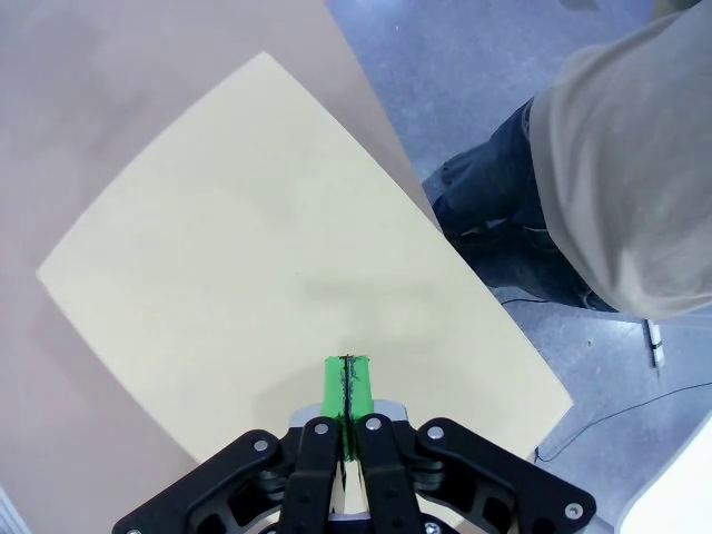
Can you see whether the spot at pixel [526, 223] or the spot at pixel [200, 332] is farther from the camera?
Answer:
The spot at pixel [526, 223].
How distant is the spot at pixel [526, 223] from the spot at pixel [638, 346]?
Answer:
1.339 metres.
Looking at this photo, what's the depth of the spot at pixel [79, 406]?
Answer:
0.316 metres.
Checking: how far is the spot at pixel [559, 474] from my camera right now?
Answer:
1.395 metres.
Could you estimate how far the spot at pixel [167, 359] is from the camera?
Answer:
0.219 metres.
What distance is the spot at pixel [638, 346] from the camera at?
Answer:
1.437 metres.
